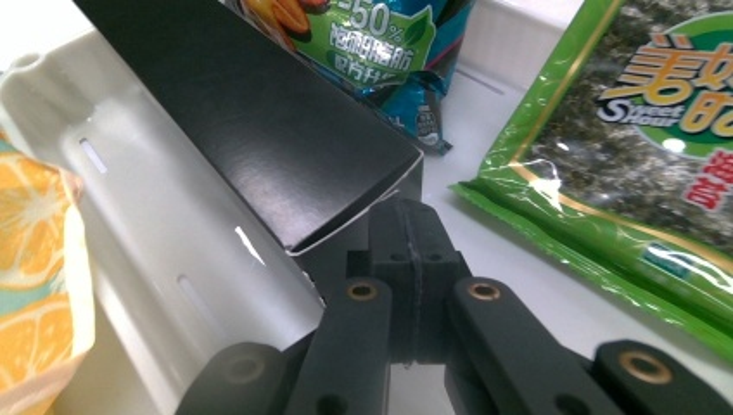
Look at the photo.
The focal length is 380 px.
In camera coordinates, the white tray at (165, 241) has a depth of 16.3 cm.
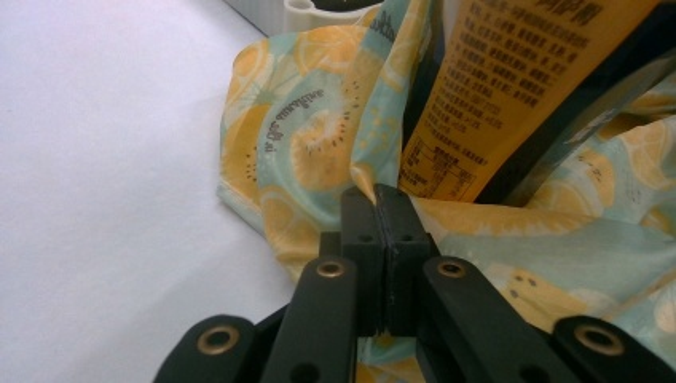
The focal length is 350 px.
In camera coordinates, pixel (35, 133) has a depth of 15.7 cm.
